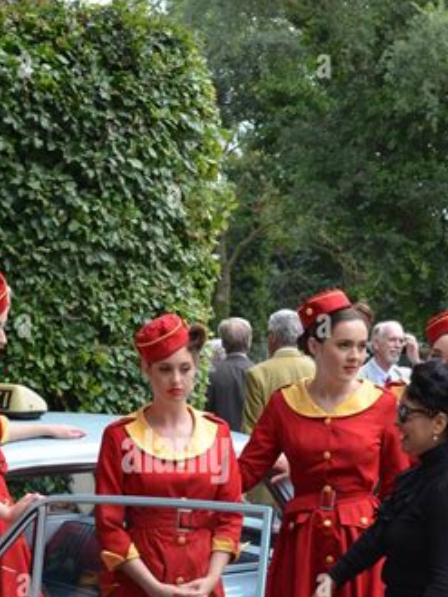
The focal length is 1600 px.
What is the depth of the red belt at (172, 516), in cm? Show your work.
Endpoints: (124, 516), (221, 518)
True size: about 33.2 cm
Apparent size = sqrt((221 - 124)^2 + (518 - 516)^2) = 97 px
Distance = focal length * true size / apparent size = 1600 * 33.2 / 97 = 547.6 cm
